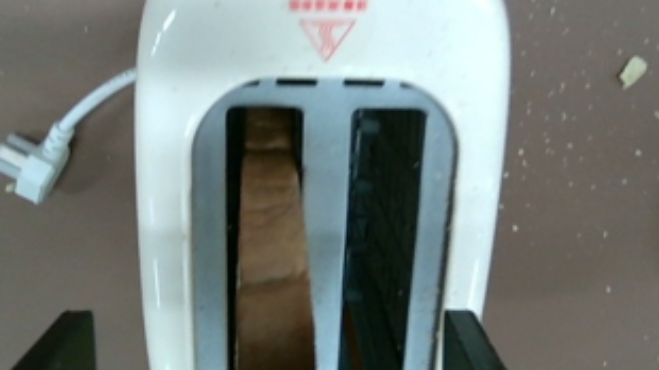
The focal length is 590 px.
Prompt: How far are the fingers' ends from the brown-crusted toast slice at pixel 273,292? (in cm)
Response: about 2.1 cm

